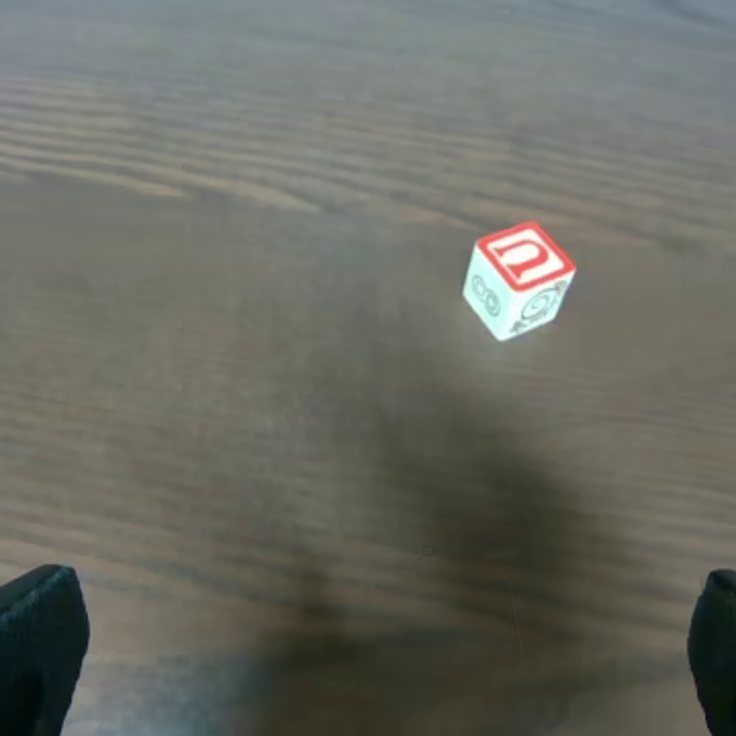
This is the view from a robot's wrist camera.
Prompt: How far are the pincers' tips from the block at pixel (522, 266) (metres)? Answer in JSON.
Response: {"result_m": 0.185}

